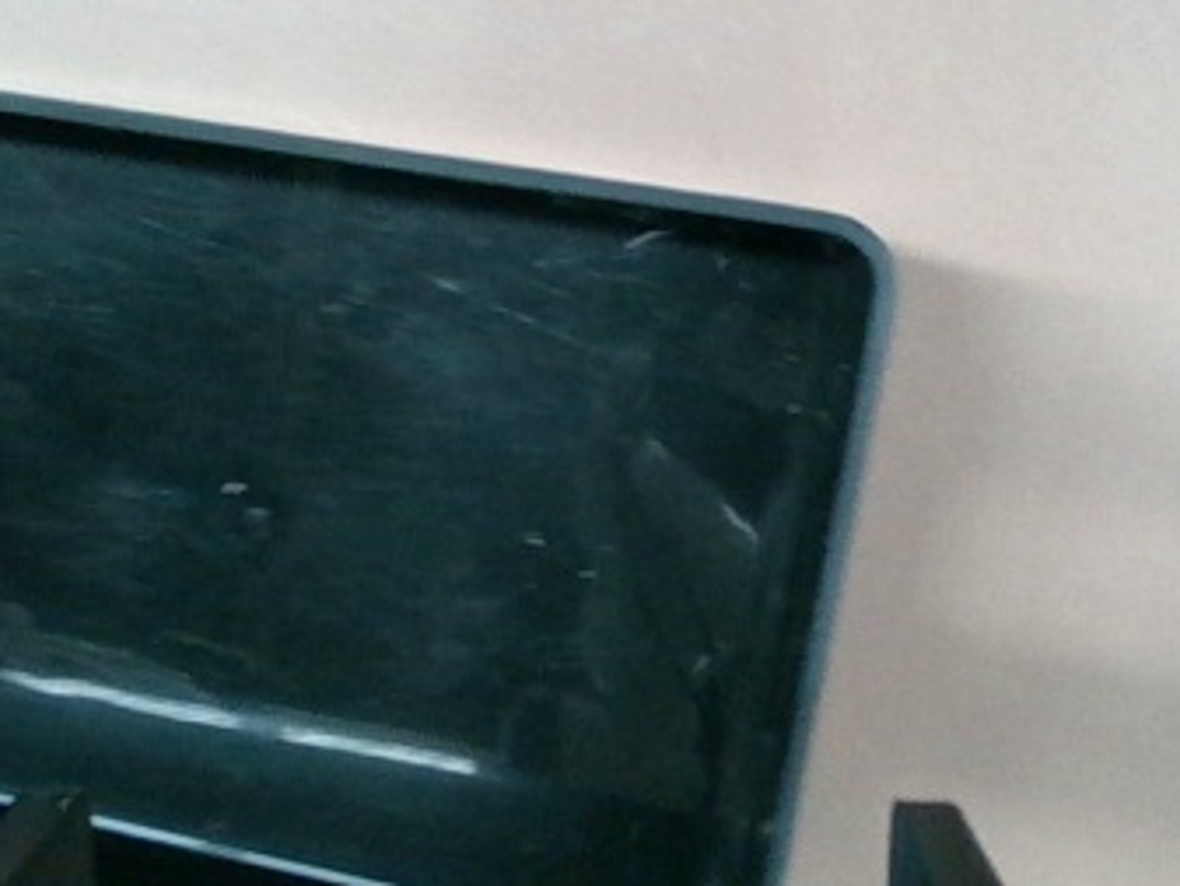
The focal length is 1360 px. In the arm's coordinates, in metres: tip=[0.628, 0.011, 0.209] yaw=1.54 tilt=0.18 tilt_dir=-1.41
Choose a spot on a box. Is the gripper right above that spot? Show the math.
Box: pixel (355, 513)
Where the gripper would land: (680, 444)
Error right in the picture: about -0.093 m
Error up in the picture: about -0.022 m
Picture right, in the arm's axes = (cos(yaw), sin(yaw)) = (cos(1.54), sin(1.54)) = (0.031, 1.000)
Picture up, in the arm's axes = (-sin(yaw), cos(yaw)) = (-1.000, 0.031)
Move = error right * picture right + error up * picture up = -0.093 * (0.031, 1.000) + (-0.022) * (-1.000, 0.031) = (0.019, -0.094) m
Goal = tip + move = (0.628, 0.011) + (0.019, -0.094) = (0.647, -0.083) m
Length of the move = sqrt(0.019^2 + (-0.094)^2) = 0.096 m
Lined up (within 0.02 m)? 0.096 >= 0.02, so no
